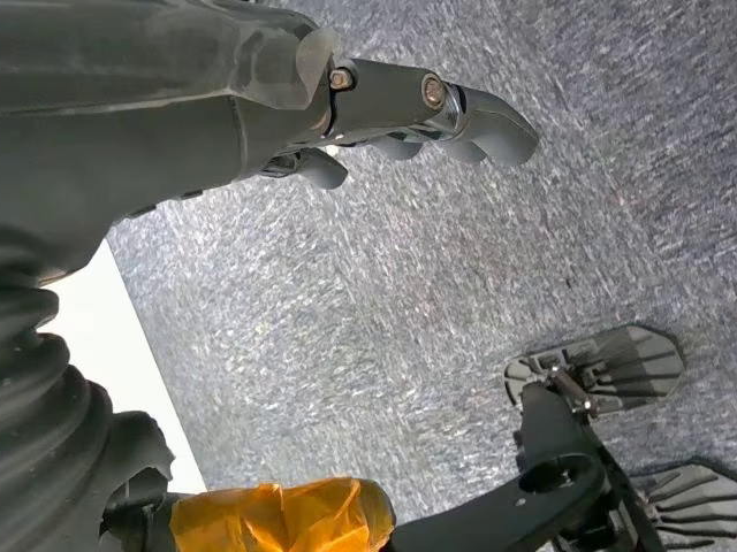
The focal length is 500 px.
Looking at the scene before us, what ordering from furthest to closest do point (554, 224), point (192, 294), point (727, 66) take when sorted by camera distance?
point (192, 294) → point (554, 224) → point (727, 66)

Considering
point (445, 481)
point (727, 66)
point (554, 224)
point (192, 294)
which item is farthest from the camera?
point (192, 294)

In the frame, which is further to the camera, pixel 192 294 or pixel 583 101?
pixel 192 294

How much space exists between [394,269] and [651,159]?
1.406 feet

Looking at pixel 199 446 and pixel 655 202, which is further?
pixel 199 446

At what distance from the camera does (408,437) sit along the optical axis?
90.5 cm

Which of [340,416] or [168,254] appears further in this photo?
[168,254]

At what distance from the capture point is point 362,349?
0.939m

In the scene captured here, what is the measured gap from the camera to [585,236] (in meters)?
0.631

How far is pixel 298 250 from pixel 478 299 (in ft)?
1.327

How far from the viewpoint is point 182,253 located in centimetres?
128.5

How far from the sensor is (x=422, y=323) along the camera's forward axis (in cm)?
83.5

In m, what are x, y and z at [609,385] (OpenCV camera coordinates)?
(0.314, 0.143, 0.623)

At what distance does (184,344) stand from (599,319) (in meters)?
1.088

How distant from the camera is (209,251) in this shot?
1.210m

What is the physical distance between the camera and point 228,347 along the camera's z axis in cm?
123.1

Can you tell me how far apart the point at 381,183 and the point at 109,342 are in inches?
40.66

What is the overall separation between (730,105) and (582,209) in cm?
19.2

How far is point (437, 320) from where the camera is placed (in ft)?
2.670

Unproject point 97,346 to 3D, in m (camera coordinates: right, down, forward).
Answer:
(-0.757, 0.199, 1.428)

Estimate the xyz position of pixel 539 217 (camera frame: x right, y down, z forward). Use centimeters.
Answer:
(23.6, -8.0, 66.8)

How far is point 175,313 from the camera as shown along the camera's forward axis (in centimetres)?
136.9

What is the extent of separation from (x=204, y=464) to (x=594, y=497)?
1.368m
